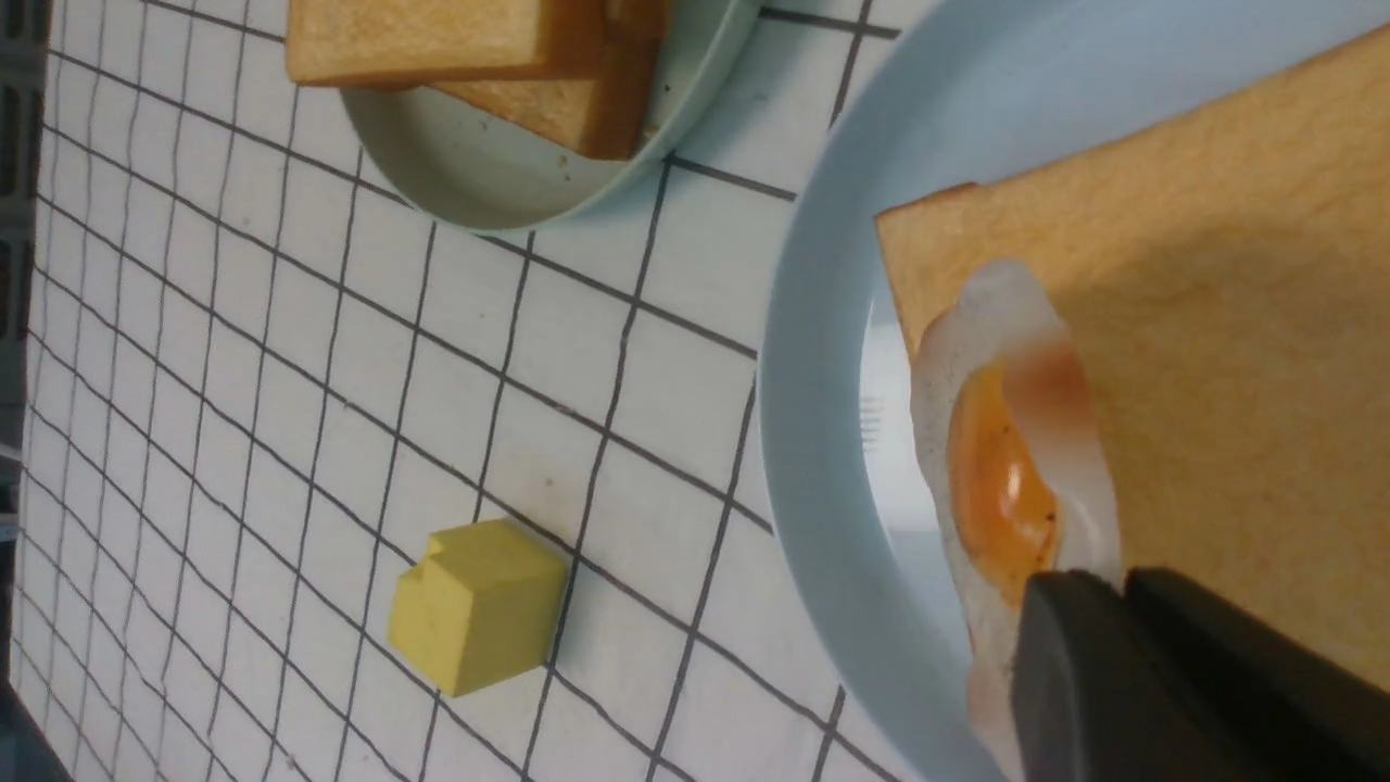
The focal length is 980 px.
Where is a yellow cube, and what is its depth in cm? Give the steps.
Position in the image: (475, 606)
Edges: (430, 678), (530, 538)
Apparent size = √((530 - 430)² + (678 - 538)²) = 172 px
True size ≈ 5.1 cm
Distance from the camera = focal length · true size / apparent size = 980 · 5.1 / 172 = 29.1 cm
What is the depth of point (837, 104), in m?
0.234
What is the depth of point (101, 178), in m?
0.529
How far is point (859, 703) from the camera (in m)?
0.216
